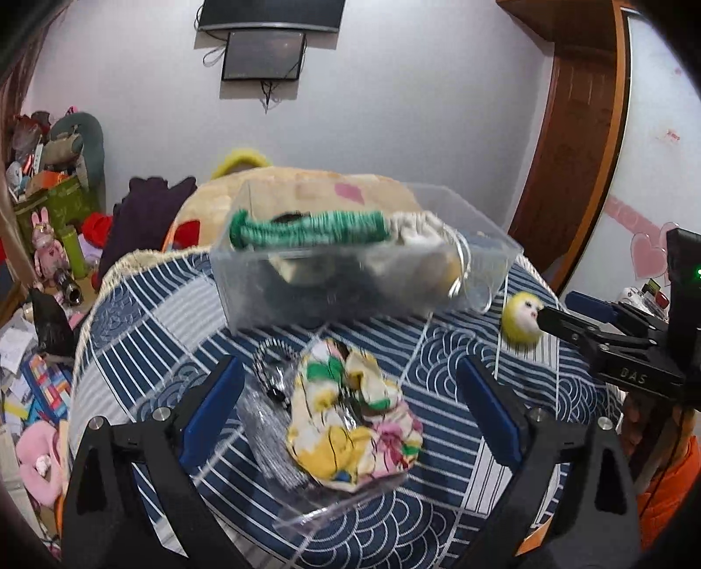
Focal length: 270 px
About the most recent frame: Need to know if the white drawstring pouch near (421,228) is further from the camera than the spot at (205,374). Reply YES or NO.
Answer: YES.
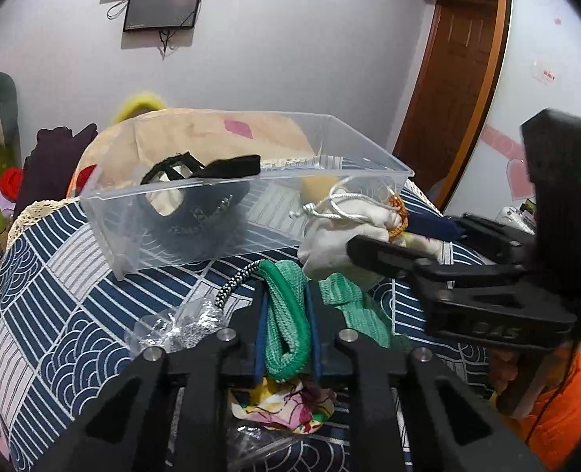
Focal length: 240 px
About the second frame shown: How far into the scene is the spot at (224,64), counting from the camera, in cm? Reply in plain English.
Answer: The camera is 113.2 centimetres from the spot at (224,64).
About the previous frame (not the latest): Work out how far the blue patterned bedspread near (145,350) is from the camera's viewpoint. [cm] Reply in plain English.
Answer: About 17.2 centimetres from the camera.
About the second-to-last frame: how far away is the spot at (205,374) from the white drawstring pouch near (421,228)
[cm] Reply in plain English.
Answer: About 19.9 centimetres, straight-line.
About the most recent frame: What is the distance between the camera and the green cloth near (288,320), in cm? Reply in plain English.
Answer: 9.5 centimetres or so.
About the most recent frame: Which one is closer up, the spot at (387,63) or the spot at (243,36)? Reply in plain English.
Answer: The closer one is the spot at (243,36).
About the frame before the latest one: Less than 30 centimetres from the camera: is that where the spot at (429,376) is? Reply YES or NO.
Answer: YES.
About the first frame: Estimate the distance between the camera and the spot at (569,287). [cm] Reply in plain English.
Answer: Somewhere near 105.9 centimetres.
